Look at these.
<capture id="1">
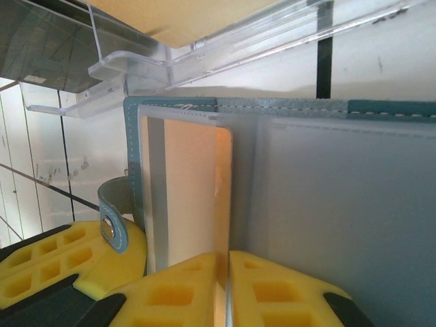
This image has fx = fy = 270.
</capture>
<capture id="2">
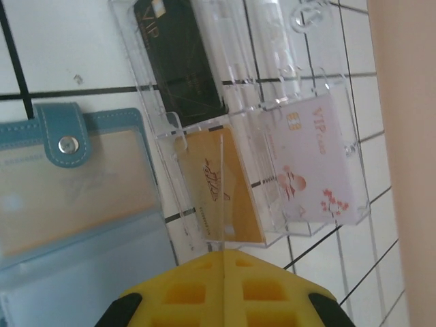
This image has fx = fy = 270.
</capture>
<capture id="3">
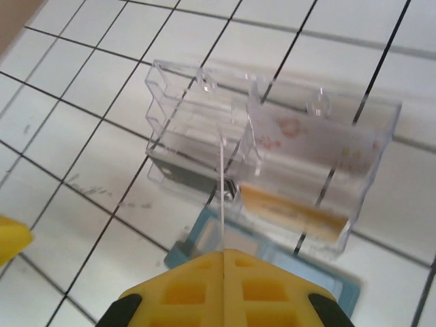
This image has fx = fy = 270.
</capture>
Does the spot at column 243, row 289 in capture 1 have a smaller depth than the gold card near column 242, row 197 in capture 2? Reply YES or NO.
YES
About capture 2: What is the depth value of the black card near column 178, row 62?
18.0 cm
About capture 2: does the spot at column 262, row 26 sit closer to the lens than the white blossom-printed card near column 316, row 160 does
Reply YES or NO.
NO
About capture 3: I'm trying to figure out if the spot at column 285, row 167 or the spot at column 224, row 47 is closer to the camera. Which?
the spot at column 285, row 167
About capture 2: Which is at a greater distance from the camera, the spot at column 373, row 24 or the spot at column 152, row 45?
the spot at column 373, row 24
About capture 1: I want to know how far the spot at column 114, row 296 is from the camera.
6.3 cm
